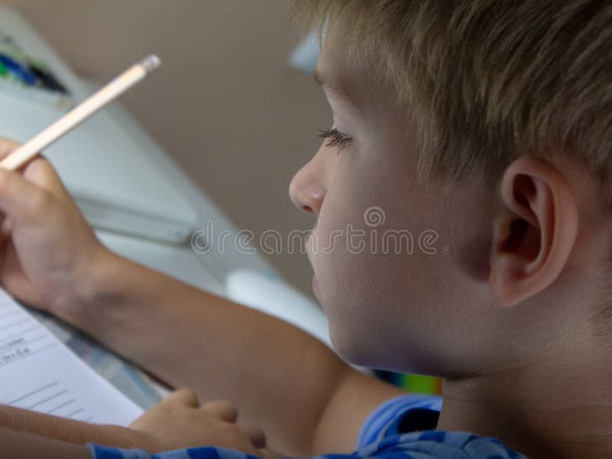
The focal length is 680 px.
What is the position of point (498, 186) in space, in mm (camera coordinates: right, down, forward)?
(94, -21, 329)

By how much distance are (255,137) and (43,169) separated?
0.67m

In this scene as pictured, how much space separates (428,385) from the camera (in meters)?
1.19

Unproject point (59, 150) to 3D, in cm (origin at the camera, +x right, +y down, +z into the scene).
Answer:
(-26, -8, 73)

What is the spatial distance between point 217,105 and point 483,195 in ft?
2.89

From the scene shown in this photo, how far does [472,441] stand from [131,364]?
32 cm

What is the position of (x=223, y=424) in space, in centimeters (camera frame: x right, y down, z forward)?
(-6, 14, 50)

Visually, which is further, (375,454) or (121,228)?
(121,228)

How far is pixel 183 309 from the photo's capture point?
1.93ft

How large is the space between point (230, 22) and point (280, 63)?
116 millimetres

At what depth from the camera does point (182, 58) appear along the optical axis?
1094 mm

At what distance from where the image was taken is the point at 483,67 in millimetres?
317

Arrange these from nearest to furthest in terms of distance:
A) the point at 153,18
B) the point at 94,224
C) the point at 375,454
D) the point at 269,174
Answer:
the point at 375,454
the point at 94,224
the point at 153,18
the point at 269,174

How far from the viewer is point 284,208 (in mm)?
1298

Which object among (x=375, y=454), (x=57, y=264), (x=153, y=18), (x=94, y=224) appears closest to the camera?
(x=375, y=454)

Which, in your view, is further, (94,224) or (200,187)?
(200,187)

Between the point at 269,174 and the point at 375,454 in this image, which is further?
the point at 269,174

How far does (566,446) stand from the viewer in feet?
1.20

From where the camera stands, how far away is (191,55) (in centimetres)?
110

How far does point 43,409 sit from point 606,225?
34cm

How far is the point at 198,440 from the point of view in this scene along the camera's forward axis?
1.50ft

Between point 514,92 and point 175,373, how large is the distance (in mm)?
372

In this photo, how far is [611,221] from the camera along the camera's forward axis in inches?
12.6
